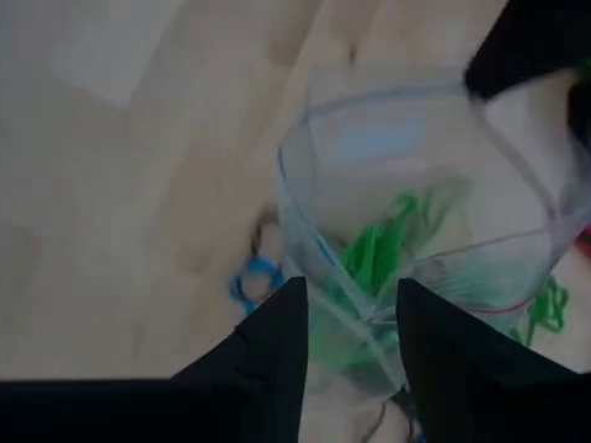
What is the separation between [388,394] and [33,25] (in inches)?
12.82

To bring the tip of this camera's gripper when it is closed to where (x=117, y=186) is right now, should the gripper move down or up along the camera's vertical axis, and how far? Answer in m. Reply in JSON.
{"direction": "up", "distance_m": 0.040}

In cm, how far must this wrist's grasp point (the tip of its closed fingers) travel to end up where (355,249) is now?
16.7

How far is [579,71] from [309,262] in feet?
1.218

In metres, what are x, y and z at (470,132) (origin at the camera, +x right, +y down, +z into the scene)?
(0.154, -0.078, 0.343)

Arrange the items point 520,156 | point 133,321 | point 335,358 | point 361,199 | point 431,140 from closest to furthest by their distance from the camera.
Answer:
1. point 133,321
2. point 335,358
3. point 361,199
4. point 431,140
5. point 520,156

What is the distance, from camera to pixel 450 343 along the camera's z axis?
0.218 ft

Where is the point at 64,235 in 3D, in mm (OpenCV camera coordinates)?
(-129, 8, 228)

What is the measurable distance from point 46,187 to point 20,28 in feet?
0.310

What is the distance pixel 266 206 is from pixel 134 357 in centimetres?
12.1

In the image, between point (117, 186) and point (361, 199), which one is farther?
point (361, 199)

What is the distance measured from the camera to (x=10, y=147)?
0.740ft

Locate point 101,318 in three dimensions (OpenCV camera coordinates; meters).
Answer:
(-0.109, 0.055, 0.228)

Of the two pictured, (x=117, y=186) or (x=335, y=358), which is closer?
(x=117, y=186)

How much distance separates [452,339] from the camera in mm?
67

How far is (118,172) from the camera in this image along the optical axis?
9.54 inches

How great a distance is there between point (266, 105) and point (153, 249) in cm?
12.4

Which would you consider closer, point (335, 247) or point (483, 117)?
point (335, 247)

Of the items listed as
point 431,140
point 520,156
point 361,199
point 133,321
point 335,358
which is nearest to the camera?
point 133,321

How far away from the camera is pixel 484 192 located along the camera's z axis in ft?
1.106

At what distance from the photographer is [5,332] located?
8.35 inches

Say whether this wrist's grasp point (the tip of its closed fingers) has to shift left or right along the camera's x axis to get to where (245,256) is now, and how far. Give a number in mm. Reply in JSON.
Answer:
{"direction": "left", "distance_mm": 47}

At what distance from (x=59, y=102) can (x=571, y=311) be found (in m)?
0.437

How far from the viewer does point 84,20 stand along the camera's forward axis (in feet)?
0.815

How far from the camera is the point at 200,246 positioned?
0.252 meters

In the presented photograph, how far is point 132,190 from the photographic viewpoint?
244 millimetres

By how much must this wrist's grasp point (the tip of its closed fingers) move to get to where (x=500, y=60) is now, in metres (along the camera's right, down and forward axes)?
(0.062, -0.080, 0.038)
